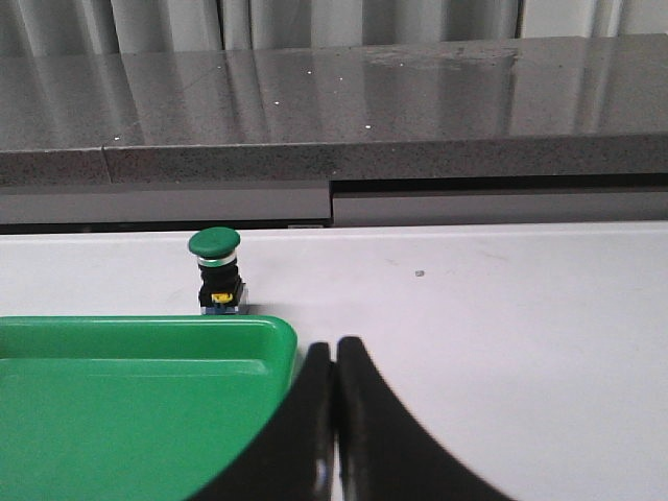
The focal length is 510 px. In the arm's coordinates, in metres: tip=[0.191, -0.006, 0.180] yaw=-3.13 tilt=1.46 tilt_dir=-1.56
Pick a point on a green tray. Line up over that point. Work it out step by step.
Green tray: at (123, 407)
Where the gripper would land: below the picture
Offset right in the picture ≈ -0.148 m
Offset up in the picture ≈ 0.165 m
Picture right, in the arm's axes = (cos(yaw), sin(yaw)) = (cos(-3.13), sin(-3.13)) = (-1.000, -0.012)
Picture up, in the arm's axes = (-sin(yaw), cos(yaw)) = (0.012, -1.000)
Move = offset right × picture right + offset up × picture up = -0.148 × (-1.000, -0.012) + 0.165 × (0.012, -1.000) = (0.150, -0.163) m
Goal = tip + move = (0.191, -0.006) + (0.150, -0.163) = (0.341, -0.169) m
Length of the move = √(0.150² + (-0.163)²) = 0.222 m
Lined up already (within 0.02 m)? 0.222 ≥ 0.02, so no
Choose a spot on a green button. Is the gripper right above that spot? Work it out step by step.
Green button: at (212, 242)
Where the gripper would land: below the picture
Offset right in the picture ≈ -0.095 m
Offset up in the picture ≈ 0.246 m
Picture right, in the arm's axes = (cos(yaw), sin(yaw)) = (cos(-3.13), sin(-3.13)) = (-1.000, -0.012)
Picture up, in the arm's axes = (-sin(yaw), cos(yaw)) = (0.012, -1.000)
Move = offset right × picture right + offset up × picture up = -0.095 × (-1.000, -0.012) + 0.246 × (0.012, -1.000) = (0.098, -0.245) m
Goal = tip + move = (0.191, -0.006) + (0.098, -0.245) = (0.289, -0.251) m
Length of the move = √(0.098² + (-0.245)²) = 0.264 m
Lined up (within 0.02 m)? 0.264 ≥ 0.02, so no
